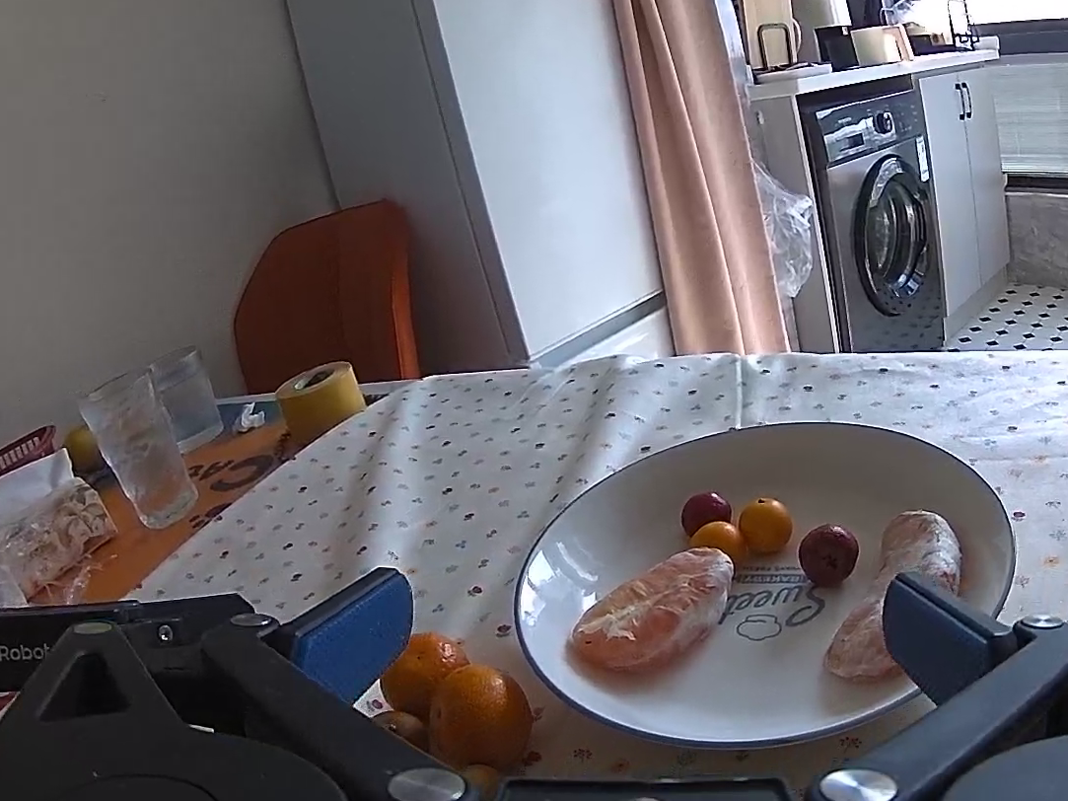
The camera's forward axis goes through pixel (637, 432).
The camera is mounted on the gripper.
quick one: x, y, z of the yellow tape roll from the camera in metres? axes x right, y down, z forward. [-0.295, 0.002, 0.624]
